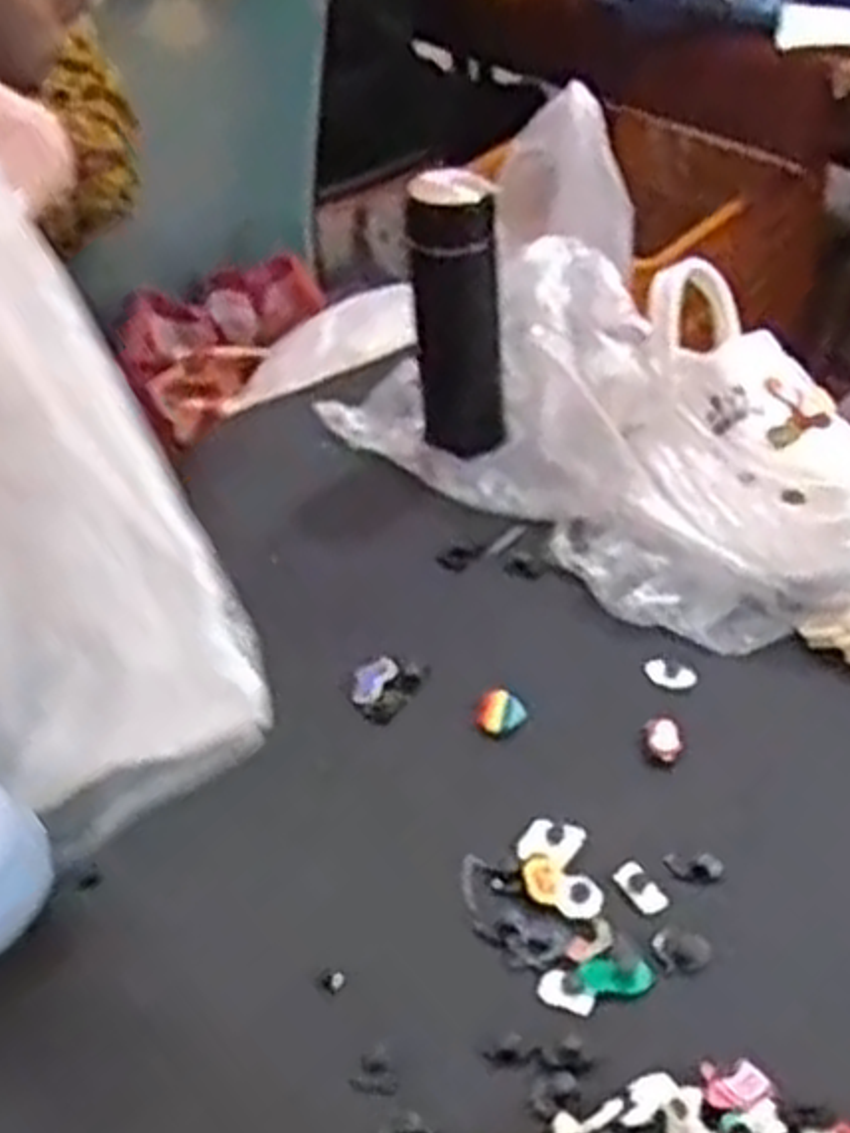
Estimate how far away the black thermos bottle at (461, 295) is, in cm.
102.0
